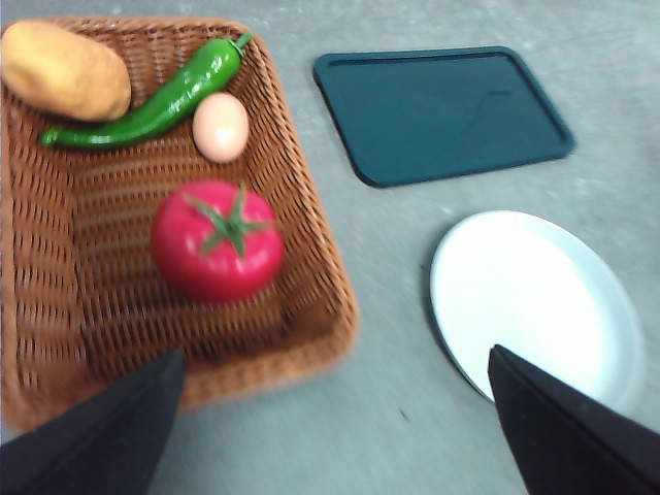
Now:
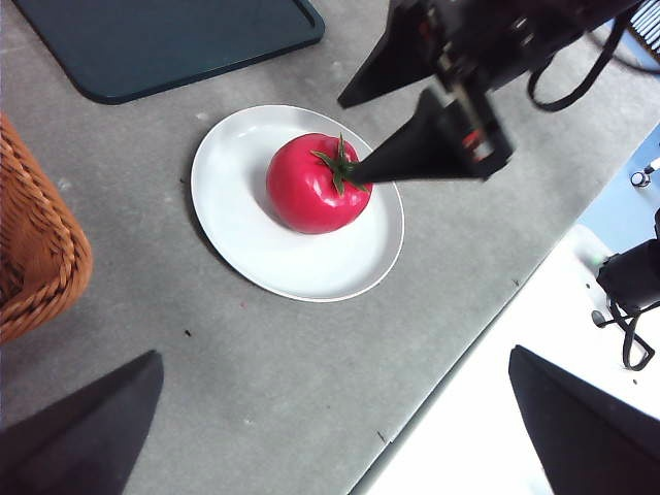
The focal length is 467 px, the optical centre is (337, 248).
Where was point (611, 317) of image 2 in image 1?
out of view
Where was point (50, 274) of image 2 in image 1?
[322, 328]
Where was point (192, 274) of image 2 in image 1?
[415, 356]
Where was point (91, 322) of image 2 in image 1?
[328, 376]
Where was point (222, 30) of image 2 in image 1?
[478, 136]
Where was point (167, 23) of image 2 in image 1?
[434, 125]
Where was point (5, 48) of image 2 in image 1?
[309, 130]
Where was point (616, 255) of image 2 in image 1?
out of view
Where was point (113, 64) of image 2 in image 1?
[386, 155]
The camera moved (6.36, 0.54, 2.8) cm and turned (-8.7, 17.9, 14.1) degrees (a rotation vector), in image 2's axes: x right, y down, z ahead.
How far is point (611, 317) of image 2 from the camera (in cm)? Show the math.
In image 1: out of view, so can't triangulate
Estimated depth ≈ 51.7 cm
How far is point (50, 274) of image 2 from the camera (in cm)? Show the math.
In image 1: (322, 328)
Lens distortion: small
With the camera's turn undone = (322, 328) rotated by (8.7, -17.9, -14.1) degrees = (185, 279)
Parallax in x = 185 − 50 = 135 px
Pixels from centre = 185 − 337 = -152 px
Depth = (focal length × move right − pixels from centre × move ahead) / parallax = (467 × 6.36 − (-152) × 2.8) / 135 = (2970.12 − (-425.6)) / 135 = 3395.72 / 135 = 25.2 cm
